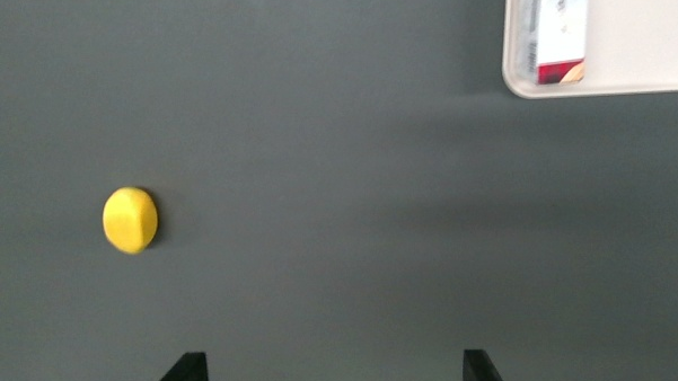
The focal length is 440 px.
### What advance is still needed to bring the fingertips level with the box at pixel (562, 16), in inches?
roughly 12 inches

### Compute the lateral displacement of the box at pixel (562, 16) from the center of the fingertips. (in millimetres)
216 millimetres to the right

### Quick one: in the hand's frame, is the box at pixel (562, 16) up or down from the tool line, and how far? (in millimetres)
203 millimetres up

